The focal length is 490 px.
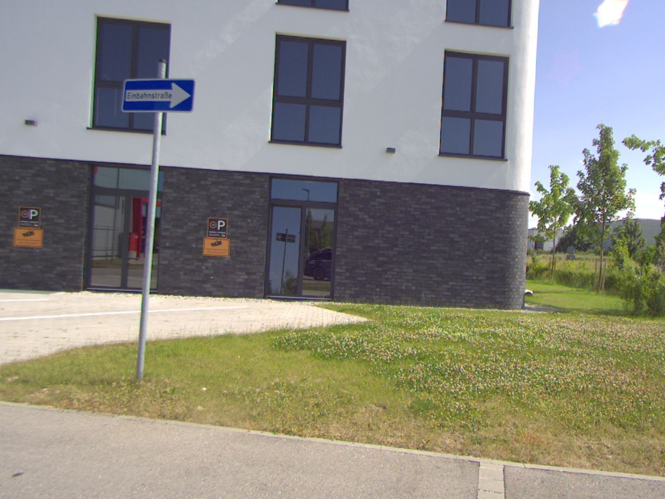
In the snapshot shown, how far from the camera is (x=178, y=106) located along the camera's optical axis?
15.0 ft

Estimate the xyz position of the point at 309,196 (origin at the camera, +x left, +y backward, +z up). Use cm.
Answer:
(53, -1194, 123)

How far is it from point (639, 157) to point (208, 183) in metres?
11.6

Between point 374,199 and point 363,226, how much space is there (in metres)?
0.66

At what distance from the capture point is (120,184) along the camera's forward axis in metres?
11.9

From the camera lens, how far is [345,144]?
11.8 m

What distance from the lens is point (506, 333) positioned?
740 cm

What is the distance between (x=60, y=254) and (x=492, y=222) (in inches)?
400

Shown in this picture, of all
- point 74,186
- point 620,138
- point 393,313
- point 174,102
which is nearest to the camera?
point 174,102

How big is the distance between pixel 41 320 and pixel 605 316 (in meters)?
10.4

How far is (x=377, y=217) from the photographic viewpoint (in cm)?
1185

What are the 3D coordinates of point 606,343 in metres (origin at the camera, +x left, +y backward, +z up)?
(-4.00, -6.82, -1.31)

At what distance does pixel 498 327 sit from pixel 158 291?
769 cm

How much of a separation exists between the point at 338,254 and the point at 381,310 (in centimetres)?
255

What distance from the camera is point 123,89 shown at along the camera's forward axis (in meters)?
4.74

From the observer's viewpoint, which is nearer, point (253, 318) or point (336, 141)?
point (253, 318)

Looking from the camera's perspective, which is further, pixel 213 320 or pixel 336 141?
pixel 336 141

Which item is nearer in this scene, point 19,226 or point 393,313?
point 393,313

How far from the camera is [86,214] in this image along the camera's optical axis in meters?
11.9

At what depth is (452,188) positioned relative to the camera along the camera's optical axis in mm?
11828

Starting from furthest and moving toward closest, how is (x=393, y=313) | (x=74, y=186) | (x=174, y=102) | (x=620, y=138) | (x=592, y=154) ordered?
(x=592, y=154)
(x=620, y=138)
(x=74, y=186)
(x=393, y=313)
(x=174, y=102)

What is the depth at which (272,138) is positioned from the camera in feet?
38.6

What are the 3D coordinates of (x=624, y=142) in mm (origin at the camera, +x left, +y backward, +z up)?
(-8626, -13763, 3035)
